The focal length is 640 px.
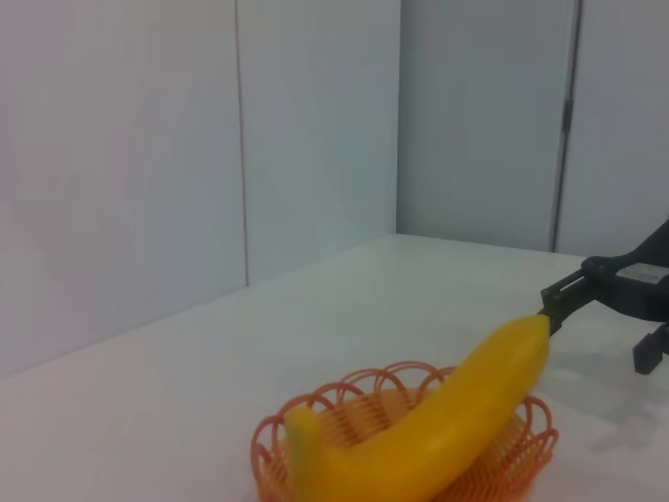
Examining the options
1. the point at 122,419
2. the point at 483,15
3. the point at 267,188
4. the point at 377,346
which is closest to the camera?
the point at 122,419

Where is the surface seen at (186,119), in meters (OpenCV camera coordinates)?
(-0.138, -0.131, 0.626)

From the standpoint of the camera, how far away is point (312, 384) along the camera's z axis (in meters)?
0.520

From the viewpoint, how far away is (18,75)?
1.551 feet

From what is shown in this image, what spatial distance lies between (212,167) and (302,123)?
6.46 inches

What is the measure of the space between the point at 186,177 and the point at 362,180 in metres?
0.350

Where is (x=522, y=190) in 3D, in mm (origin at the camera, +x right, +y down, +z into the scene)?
(288, -93, 946)

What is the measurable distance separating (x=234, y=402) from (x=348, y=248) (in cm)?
47.3

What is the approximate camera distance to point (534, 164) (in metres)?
0.928

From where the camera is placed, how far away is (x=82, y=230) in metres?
0.553

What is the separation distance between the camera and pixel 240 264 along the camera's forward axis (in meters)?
0.740

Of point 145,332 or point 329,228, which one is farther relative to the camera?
point 329,228

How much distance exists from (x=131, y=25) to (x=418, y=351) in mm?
385

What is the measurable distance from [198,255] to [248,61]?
0.215 metres

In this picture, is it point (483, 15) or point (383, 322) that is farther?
point (483, 15)

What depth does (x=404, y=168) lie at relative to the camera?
3.366ft

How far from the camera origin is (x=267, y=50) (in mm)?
709

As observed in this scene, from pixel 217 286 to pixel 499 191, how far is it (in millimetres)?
473

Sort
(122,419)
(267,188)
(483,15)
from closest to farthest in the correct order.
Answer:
(122,419) → (267,188) → (483,15)

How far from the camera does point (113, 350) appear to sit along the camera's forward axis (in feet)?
1.928

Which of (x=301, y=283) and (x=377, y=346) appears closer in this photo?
(x=377, y=346)

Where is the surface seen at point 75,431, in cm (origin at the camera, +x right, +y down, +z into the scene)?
(-17.7, 12.5, 45.2)

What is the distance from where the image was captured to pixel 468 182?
98.1 centimetres
